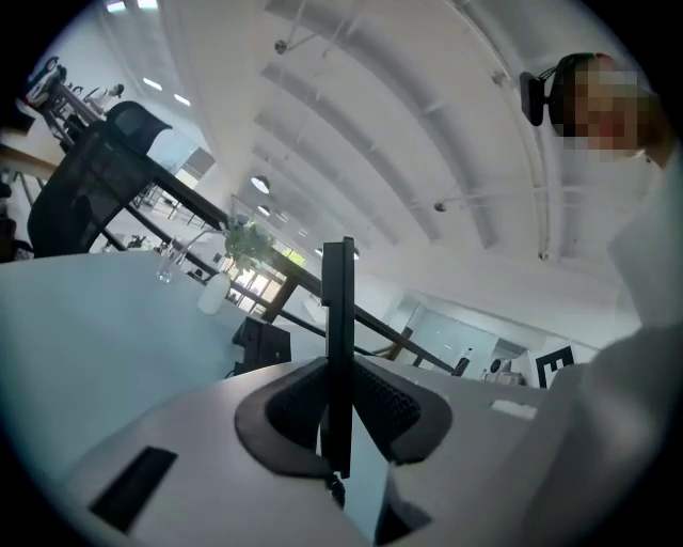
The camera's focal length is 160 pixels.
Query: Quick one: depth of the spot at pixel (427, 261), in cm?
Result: Close to 396.3cm.
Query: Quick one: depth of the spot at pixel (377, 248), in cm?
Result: Close to 588.9cm.
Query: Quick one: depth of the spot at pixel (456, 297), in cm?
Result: Close to 295.8cm.
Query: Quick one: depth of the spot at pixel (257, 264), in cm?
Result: Close to 47.9cm.
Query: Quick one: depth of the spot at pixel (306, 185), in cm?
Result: Close to 507.1cm.
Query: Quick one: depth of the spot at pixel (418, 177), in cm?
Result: Close to 275.9cm.
